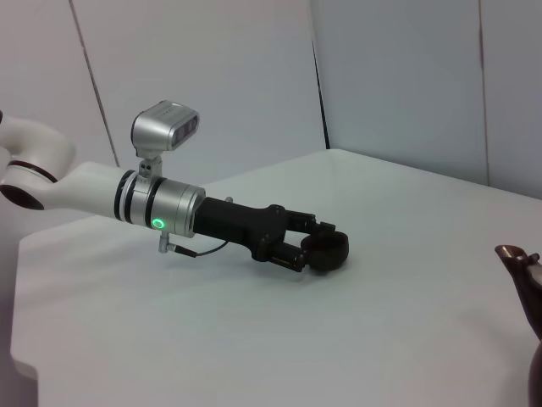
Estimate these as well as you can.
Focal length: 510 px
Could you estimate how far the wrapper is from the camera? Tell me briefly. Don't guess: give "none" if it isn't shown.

none

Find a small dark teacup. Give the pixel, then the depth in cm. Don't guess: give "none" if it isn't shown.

<329, 251>, 52.9 cm

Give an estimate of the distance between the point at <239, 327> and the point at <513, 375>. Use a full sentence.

The vector from the point at <239, 327> to the point at <513, 375> has a length of 22.8 cm.

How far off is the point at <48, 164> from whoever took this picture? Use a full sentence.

The point at <48, 164> appears at a camera distance of 55.3 cm.

